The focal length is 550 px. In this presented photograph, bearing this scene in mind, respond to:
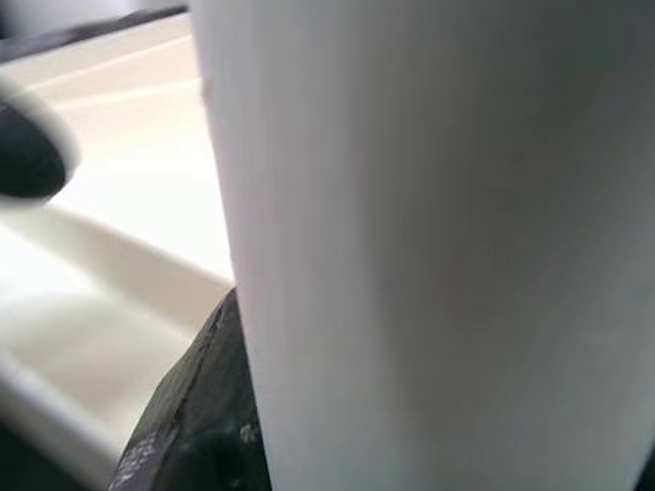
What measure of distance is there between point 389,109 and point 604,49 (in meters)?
0.02

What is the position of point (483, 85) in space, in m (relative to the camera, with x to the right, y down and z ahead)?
(0.012, -0.013, 0.042)

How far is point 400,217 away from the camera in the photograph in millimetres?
49

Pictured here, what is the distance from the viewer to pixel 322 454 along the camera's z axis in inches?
2.30

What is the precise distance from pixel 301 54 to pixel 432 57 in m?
0.01

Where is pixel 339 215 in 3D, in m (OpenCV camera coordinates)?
(0.001, -0.003, 0.051)

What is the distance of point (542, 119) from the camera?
0.141 ft

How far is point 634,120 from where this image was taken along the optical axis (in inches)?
1.68

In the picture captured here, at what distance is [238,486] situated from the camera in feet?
0.20

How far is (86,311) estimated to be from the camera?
0.21 m

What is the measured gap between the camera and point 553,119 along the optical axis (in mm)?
43

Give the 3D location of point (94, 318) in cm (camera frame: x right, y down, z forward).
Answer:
(-8.3, 2.6, 20.3)

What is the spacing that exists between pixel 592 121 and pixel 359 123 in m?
0.02

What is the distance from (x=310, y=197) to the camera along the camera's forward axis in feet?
0.17

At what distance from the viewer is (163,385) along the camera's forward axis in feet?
0.22

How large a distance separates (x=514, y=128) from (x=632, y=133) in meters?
0.01
